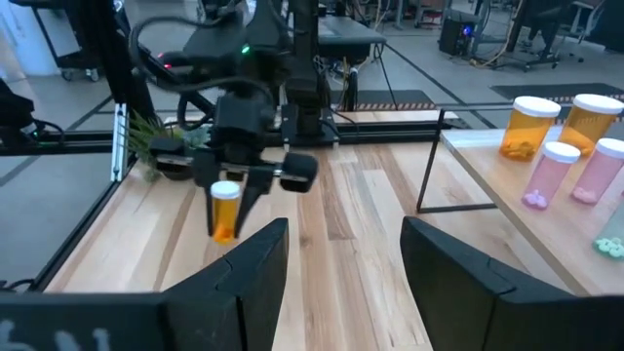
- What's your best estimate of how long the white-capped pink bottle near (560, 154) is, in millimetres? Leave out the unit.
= 65
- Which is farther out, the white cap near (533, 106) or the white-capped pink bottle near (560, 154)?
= white cap
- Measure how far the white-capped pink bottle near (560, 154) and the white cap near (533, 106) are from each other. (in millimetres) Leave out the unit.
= 103
